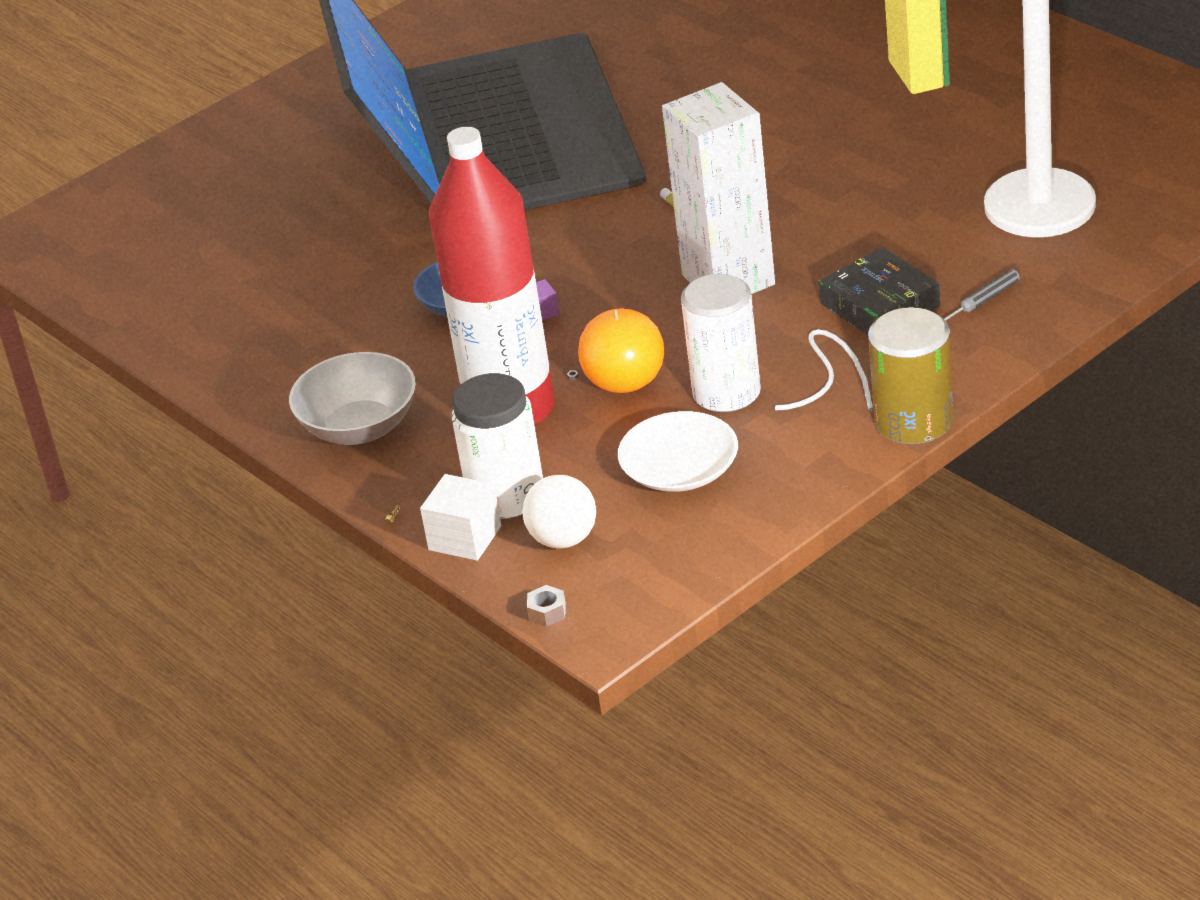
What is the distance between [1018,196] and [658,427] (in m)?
0.502

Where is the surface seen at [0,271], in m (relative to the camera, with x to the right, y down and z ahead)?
(-0.646, -0.192, 3.020)

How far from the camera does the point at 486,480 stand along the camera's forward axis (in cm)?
256.5

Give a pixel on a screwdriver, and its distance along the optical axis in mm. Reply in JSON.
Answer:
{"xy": [987, 292], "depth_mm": 2765}

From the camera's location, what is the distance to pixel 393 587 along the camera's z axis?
3.745 m

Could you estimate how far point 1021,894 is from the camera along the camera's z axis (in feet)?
10.511

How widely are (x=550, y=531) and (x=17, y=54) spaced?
2767 mm

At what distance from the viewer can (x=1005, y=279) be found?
2.777 metres

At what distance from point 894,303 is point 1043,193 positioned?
238 millimetres

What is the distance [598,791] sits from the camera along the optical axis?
3408 mm

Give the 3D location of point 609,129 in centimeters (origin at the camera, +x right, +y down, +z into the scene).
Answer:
(1.0, -35.2, 307.8)

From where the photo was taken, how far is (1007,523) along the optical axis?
370.2 cm

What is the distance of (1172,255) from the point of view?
279.9 cm

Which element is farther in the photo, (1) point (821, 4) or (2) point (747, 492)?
(1) point (821, 4)

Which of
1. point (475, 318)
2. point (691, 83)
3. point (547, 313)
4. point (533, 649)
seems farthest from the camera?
point (691, 83)

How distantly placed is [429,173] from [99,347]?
0.400 metres

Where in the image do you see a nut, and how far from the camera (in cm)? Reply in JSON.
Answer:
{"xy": [545, 599], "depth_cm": 249.6}

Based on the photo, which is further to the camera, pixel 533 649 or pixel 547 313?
pixel 547 313

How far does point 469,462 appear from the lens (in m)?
2.562
